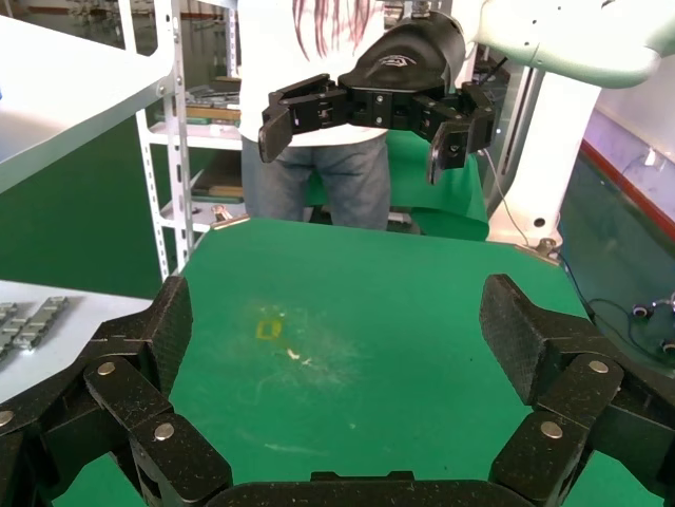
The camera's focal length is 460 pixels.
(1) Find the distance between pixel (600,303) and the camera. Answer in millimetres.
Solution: 2044 millimetres.
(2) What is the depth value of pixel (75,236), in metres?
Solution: 1.963 metres.
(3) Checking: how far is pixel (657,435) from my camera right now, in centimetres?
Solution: 10.0 centimetres.
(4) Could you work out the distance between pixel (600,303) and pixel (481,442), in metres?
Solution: 1.859 metres.
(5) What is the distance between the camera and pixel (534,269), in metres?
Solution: 0.732 metres.
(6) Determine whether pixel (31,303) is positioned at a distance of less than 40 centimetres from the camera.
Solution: No.
